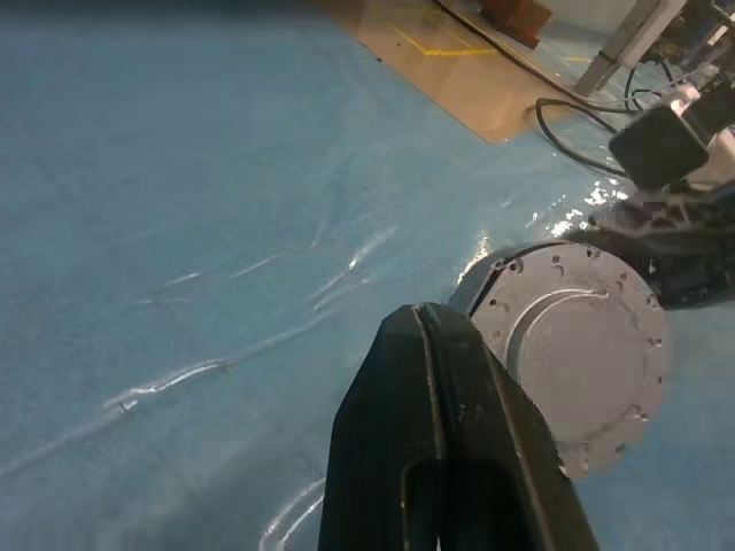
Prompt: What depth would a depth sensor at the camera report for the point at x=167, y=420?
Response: 5.8 inches

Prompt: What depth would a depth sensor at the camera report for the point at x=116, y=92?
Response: 10.0 inches

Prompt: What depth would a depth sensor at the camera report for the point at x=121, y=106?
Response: 9.7 inches

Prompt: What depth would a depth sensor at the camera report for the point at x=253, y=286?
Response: 7.9 inches

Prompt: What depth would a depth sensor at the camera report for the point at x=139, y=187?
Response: 8.3 inches

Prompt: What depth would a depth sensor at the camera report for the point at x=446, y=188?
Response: 12.8 inches

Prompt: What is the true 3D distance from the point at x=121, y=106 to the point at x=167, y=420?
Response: 7.4 inches

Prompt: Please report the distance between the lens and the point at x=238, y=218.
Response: 8.8 inches

